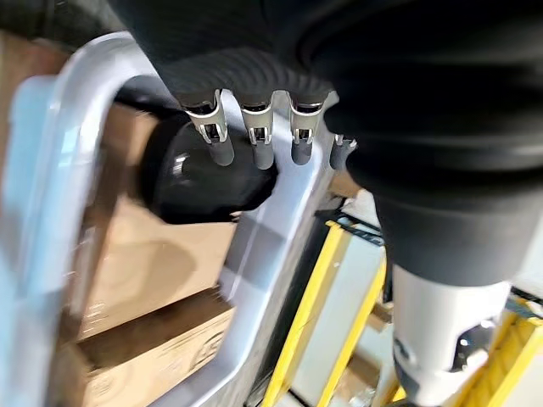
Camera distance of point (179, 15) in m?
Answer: about 0.061 metres
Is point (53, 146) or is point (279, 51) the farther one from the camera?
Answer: point (53, 146)
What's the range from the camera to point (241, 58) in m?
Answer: about 0.073 metres
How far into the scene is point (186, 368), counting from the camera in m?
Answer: about 0.476 metres
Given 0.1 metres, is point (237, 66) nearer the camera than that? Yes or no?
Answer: yes
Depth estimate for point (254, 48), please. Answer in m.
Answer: about 0.069 metres
